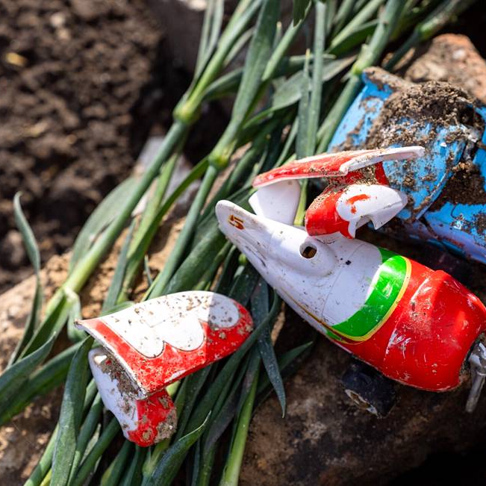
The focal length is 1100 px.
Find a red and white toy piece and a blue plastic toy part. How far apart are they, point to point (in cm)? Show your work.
Red and white toy piece: pixel (160, 354), depth ≈ 40.5 cm
Blue plastic toy part: pixel (472, 175), depth ≈ 42.6 cm
Offset in the image plane ≈ 13.5 cm
Depth offset = 42.6 − 40.5 = 2.1 cm
Straight-line distance = √(offset in the image plane² + depth offset²) = √(13.5² + 2.1²) = 13.7 cm
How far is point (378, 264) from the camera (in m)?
0.40
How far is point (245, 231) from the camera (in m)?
0.41
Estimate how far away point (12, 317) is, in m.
0.51
